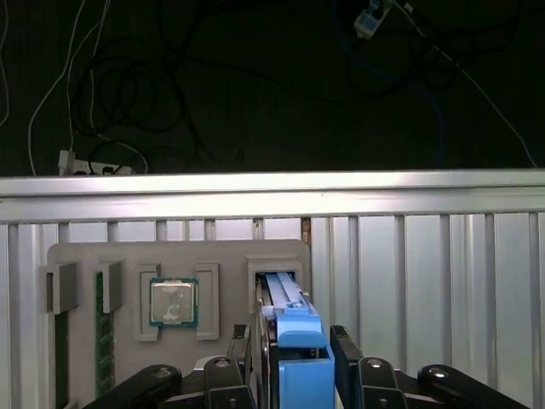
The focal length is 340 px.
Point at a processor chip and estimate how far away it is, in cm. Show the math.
Position in the image: (174, 302)
Edges: (149, 302), (197, 302)
Span in pixels = 197 - 149 = 48 px
Physical span ≈ 3.7 cm
Depth = focal length × physical span / span in pixels = 340 × 3.7 / 48 = 26.2 cm
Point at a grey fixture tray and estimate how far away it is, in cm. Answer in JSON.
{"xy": [86, 256], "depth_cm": 26.5}
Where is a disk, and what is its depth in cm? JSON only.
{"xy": [281, 294], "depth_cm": 17.8}
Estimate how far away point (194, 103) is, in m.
1.100
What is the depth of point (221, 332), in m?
0.268
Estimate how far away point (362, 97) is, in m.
1.118
